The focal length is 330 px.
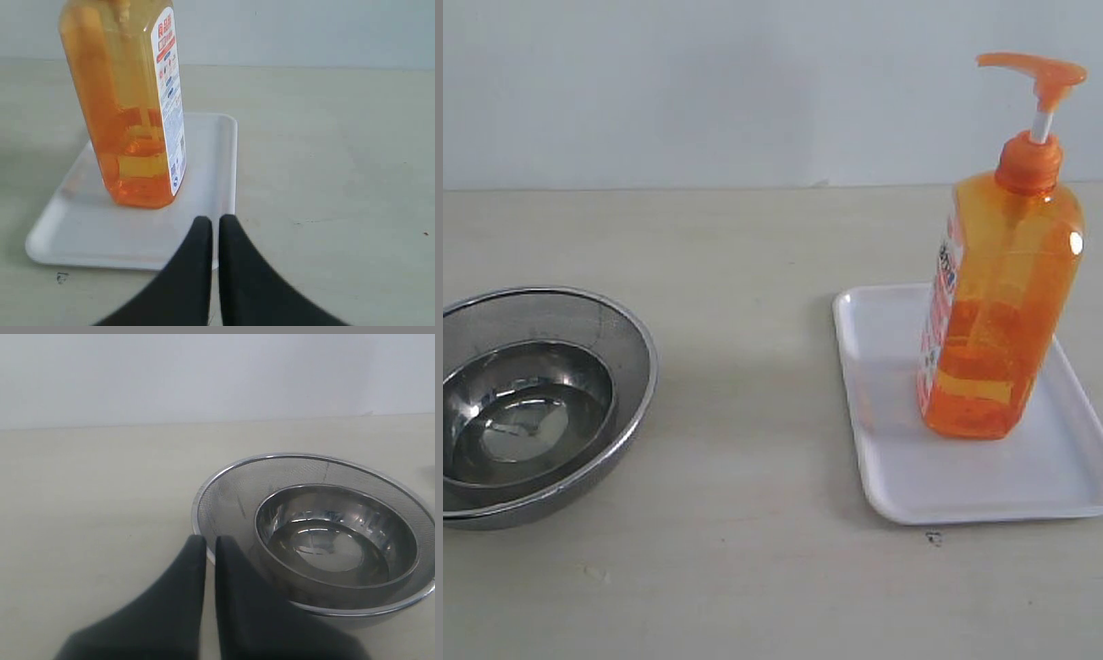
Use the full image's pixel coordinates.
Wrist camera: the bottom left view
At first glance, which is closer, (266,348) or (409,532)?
(409,532)

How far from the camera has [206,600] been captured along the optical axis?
0.324m

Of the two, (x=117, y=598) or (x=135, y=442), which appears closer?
(x=117, y=598)

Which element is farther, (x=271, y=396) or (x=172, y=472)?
(x=271, y=396)

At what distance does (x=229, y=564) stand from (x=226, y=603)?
0.014m

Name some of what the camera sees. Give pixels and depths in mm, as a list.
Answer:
- steel bowls [319,537]: 333 mm

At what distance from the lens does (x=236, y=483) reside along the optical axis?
0.395 meters

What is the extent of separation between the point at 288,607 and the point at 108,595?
295mm

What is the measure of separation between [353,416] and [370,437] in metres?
0.106

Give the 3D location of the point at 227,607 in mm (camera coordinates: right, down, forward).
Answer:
(3, 29, 76)

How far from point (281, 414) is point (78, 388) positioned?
0.402m

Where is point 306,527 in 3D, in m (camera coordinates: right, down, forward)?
(0.093, 0.047, 0.345)

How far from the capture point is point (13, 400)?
0.643m

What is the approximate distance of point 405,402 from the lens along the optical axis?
2.292ft

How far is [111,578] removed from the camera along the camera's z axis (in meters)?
0.347

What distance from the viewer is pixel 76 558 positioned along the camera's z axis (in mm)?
372

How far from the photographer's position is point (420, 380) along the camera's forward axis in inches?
26.47

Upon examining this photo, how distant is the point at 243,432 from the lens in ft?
2.140
